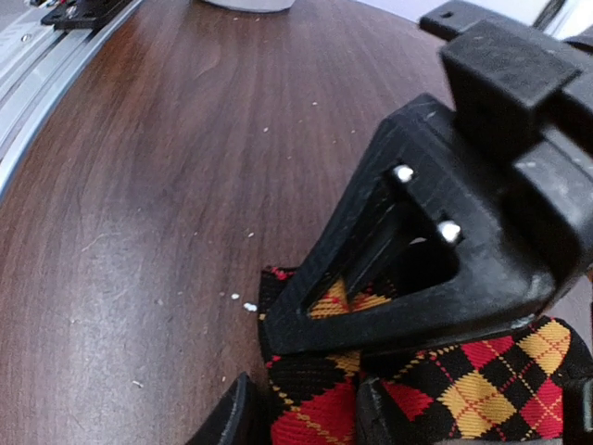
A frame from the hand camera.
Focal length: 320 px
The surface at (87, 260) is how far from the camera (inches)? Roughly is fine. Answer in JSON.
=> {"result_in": 4}
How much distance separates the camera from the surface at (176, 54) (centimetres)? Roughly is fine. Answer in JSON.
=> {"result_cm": 20}
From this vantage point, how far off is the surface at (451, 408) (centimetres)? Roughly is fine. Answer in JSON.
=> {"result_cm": 10}
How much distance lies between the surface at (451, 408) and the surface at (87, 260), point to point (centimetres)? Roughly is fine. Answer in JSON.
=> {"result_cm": 16}
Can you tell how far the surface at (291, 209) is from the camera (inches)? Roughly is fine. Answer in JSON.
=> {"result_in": 6}
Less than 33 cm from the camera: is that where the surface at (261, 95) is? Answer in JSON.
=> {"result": true}
